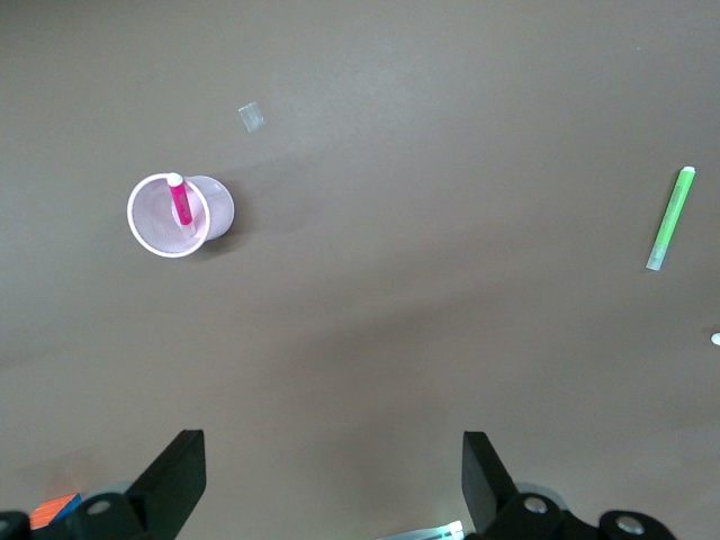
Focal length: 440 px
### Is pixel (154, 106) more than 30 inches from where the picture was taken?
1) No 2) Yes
1

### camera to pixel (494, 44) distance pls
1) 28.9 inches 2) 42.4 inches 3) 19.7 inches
3

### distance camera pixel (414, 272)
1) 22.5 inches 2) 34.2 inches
1

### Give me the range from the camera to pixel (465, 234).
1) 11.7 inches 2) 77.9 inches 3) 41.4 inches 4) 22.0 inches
4

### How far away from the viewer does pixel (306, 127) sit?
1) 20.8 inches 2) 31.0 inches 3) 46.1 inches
1

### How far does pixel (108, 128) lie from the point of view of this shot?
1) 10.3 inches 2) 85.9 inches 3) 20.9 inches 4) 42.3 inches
3

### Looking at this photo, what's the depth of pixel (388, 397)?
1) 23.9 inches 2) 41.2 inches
1

